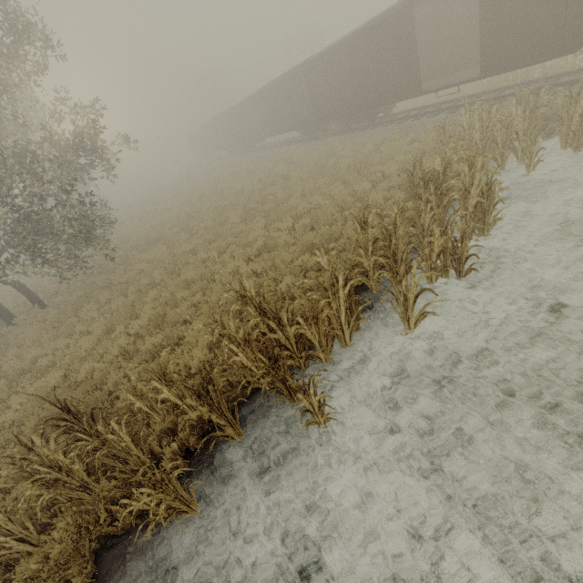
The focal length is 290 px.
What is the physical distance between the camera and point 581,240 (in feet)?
19.1

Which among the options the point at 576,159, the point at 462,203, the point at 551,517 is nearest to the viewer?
the point at 551,517

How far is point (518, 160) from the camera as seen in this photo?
322 inches

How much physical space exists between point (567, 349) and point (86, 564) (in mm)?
7414

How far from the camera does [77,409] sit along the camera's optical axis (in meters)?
4.77

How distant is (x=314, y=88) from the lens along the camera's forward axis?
2038cm

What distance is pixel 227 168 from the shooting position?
106ft

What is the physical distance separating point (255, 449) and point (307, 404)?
51.6 inches

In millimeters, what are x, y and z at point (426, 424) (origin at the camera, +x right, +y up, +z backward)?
(1927, -1888, -4152)

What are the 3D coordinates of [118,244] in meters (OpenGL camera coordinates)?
(-11.73, 3.19, -19.81)

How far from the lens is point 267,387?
5.35 m

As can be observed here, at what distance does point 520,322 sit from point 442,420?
2.27 metres

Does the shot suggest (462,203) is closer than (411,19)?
Yes

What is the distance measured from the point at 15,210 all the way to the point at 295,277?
9.65 m

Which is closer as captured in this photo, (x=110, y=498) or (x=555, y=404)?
(x=555, y=404)

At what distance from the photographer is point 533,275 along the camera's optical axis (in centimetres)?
553

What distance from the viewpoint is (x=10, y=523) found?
4.15 m

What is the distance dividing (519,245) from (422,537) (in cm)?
593

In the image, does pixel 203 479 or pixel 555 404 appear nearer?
pixel 555 404

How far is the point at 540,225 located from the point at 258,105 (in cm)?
2631

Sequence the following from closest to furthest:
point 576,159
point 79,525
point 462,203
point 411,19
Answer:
point 79,525, point 462,203, point 576,159, point 411,19

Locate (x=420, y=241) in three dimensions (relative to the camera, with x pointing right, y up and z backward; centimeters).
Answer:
(246, 95, -557)

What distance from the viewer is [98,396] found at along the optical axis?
6.00 meters
